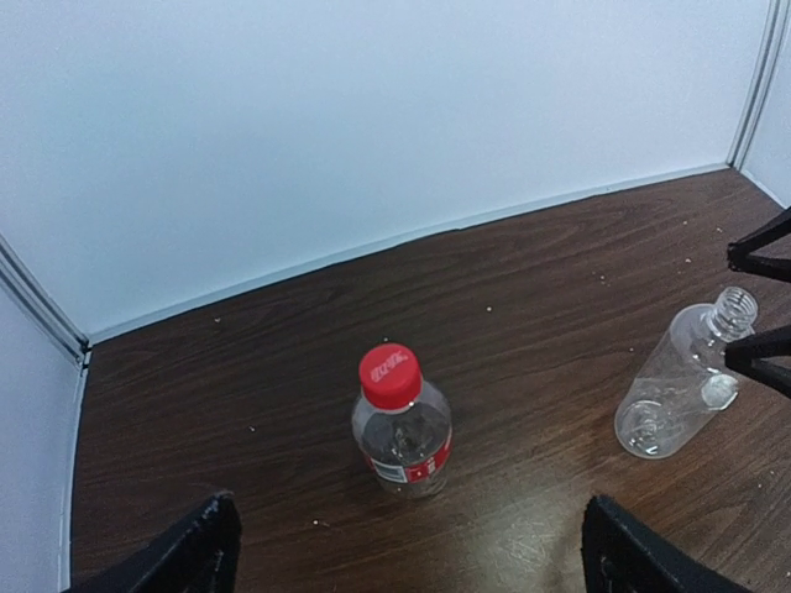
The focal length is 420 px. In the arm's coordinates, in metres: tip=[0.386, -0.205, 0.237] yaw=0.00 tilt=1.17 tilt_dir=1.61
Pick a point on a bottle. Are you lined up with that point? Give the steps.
Bottle: pixel (682, 386)
Going straight down, the gripper lands at: (436, 587)
Error right in the picture ≈ 0.166 m
Error up in the picture ≈ 0.092 m
Picture right, in the arm's axes = (cos(yaw), sin(yaw)) = (cos(0.00), sin(0.00)) = (1.000, 0.000)
Picture up, in the arm's axes = (-sin(yaw), cos(yaw)) = (0.000, 1.000)
Move = error right × picture right + error up × picture up = 0.166 × (1.000, 0.000) + 0.092 × (0.000, 1.000) = (0.166, 0.092) m
New position = tip + move = (0.386, -0.205) + (0.166, 0.092) = (0.552, -0.113) m
Distance to move = √(0.166² + 0.092²) = 0.190 m
Lined up (within 0.02 m)? 0.190 ≥ 0.02, so no
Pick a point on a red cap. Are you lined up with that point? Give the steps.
Red cap: pixel (391, 377)
Going straight down, the gripper lands at: (436, 587)
Error right in the picture ≈ -0.015 m
Error up in the picture ≈ 0.086 m
Picture right, in the arm's axes = (cos(yaw), sin(yaw)) = (cos(0.00), sin(0.00)) = (1.000, 0.000)
Picture up, in the arm's axes = (-sin(yaw), cos(yaw)) = (0.000, 1.000)
Move = error right × picture right + error up × picture up = -0.015 × (1.000, 0.000) + 0.086 × (0.000, 1.000) = (-0.015, 0.086) m
New position = tip + move = (0.386, -0.205) + (-0.015, 0.086) = (0.371, -0.119) m
Distance to move = √((-0.015)² + 0.086²) = 0.087 m
Lined up (within 0.02 m)? 0.087 ≥ 0.02, so no
